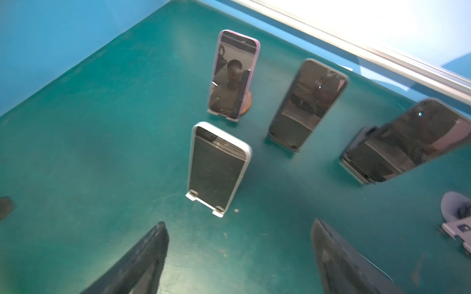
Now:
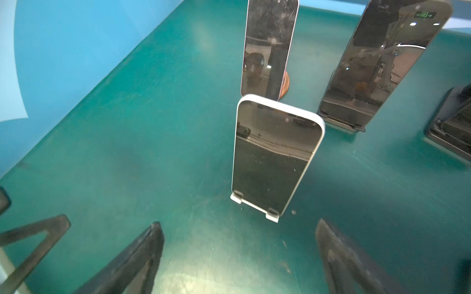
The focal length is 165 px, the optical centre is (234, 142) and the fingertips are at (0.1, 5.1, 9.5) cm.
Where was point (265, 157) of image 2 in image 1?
[214, 166]
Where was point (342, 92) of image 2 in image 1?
[285, 119]
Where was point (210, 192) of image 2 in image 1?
[169, 189]
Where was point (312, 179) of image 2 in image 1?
[255, 185]
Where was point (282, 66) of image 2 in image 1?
[242, 91]
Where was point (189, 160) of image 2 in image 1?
[154, 160]
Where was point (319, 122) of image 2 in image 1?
[246, 150]
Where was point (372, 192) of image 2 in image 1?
[296, 198]
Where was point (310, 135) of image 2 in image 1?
[241, 158]
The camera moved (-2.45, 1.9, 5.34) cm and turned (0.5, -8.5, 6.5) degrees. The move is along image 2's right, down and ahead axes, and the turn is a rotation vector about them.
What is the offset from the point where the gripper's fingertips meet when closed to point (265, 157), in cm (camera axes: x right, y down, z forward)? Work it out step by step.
Match in image 1: (214, 166)
Lens distortion: small
Corrected for the turn = (214, 166) rotated by (-0.5, 8.5, -6.5) degrees = (241, 168)
Shift in x = 241 - 265 = -24 px
Pixels from centre = 241 - 234 = 7 px
Depth = (focal length * move right - pixels from centre * move ahead) / shift = (165 * (-2.45) - 7 * 5.34) / (-24) = (-404.25 - 37.38) / (-24) = -441.63 / (-24) = 18.4 cm
Right of the camera ~ 3.5 cm
Down from the camera ~ 1.5 cm
Offset = (right, down, depth) - fingertips = (3.5, 1.5, 18.4) - (0.1, 5.1, 9.5) = (3.4, -3.6, 8.9) cm
Between the fingers? no
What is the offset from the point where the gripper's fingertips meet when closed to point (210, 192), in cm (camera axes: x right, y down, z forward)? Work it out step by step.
Match in image 1: (169, 189)
Lens distortion: small
Corrected for the turn = (169, 189) rotated by (-0.5, 8.5, -6.5) degrees = (201, 194)
Shift in x = 201 - 210 = -9 px, too small to triangulate
Depth ~ 26.0 cm
Right of the camera ~ -3.7 cm
Down from the camera ~ 7.4 cm
Offset = (right, down, depth) - fingertips = (-3.7, 7.4, 26.0) - (0.1, 5.1, 9.5) = (-3.8, 2.3, 16.5) cm
Between the fingers? no
